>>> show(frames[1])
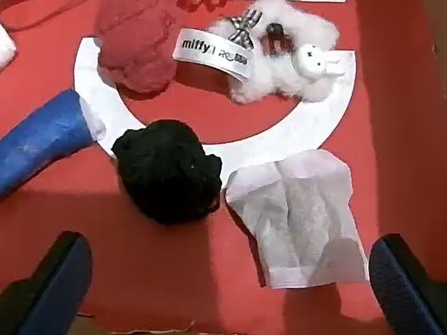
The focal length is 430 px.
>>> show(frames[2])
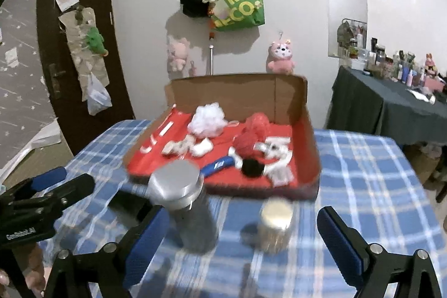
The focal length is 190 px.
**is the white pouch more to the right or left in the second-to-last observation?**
Right.

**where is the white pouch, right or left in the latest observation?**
Left.

